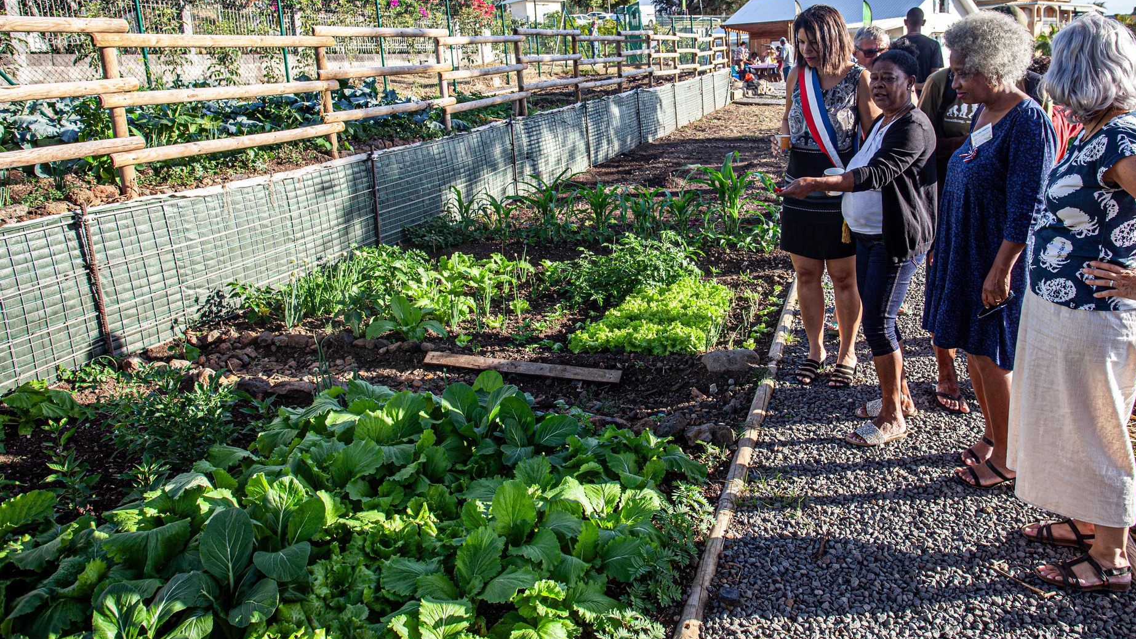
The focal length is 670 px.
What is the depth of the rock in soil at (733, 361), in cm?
378.9
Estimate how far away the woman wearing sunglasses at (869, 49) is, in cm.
452.7
